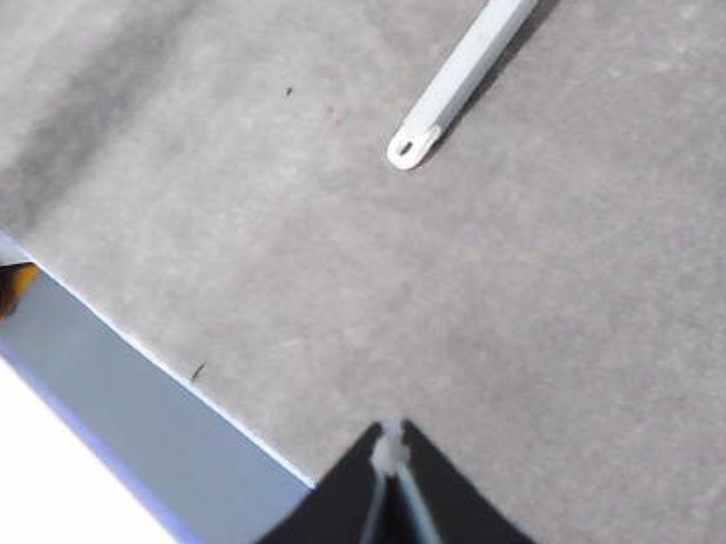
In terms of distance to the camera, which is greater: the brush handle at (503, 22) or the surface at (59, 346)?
surface at (59, 346)
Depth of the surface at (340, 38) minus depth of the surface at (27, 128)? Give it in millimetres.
-98
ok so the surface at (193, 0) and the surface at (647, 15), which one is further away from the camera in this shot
surface at (193, 0)
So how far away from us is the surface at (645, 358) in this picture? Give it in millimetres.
282
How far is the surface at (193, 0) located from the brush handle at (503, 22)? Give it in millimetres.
229
